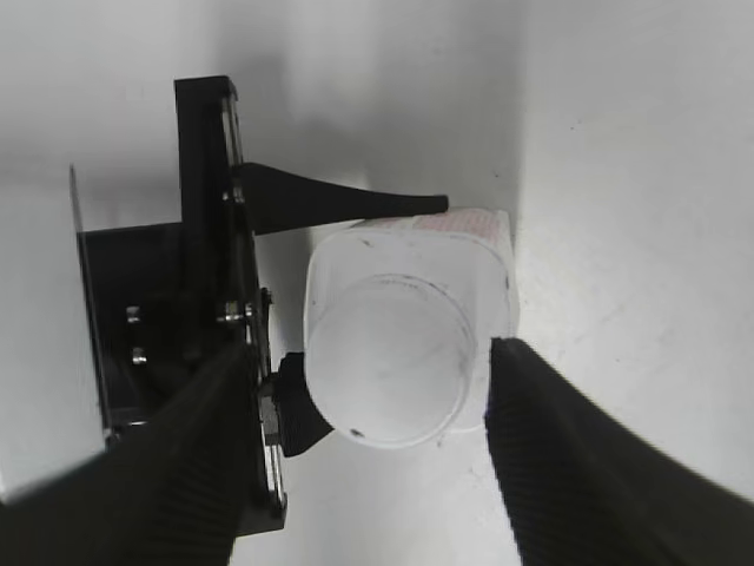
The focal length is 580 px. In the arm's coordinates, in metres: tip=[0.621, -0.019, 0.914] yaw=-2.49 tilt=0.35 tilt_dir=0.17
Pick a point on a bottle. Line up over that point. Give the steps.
Bottle: at (407, 271)
Spot straight below the gripper: (376, 378)
Offset right in the picture ≈ 0.001 m
Offset up in the picture ≈ 0.018 m
Picture right, in the arm's axes = (cos(yaw), sin(yaw)) = (cos(-2.49), sin(-2.49)) = (-0.795, -0.606)
Picture up, in the arm's axes = (-sin(yaw), cos(yaw)) = (0.606, -0.795)
Move = offset right * picture right + offset up * picture up = 0.001 * (-0.795, -0.606) + 0.018 * (0.606, -0.795) = (0.010, -0.015) m
Goal = tip + move = (0.621, -0.019) + (0.010, -0.015) = (0.631, -0.034) m
Length of the move = sqrt(0.010^2 + (-0.015)^2) = 0.018 m
Lined up to begin with (within 0.02 m)? 0.018 < 0.02, so yes
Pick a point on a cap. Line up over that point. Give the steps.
Cap: at (391, 360)
Spot straight below the gripper: (376, 378)
Offset right in the picture ≈ 0.003 m
Offset up in the picture ≈ 0.004 m
Picture right, in the arm's axes = (cos(yaw), sin(yaw)) = (cos(-2.49), sin(-2.49)) = (-0.795, -0.606)
Picture up, in the arm's axes = (-sin(yaw), cos(yaw)) = (0.606, -0.795)
Move = offset right * picture right + offset up * picture up = 0.003 * (-0.795, -0.606) + 0.004 * (0.606, -0.795) = (0.000, -0.005) m
Goal = tip + move = (0.621, -0.019) + (0.000, -0.005) = (0.621, -0.024) m
Length of the move = sqrt(0.000^2 + (-0.005)^2) = 0.005 m
Lined up to begin with (within 0.02 m)? 0.005 < 0.02, so yes
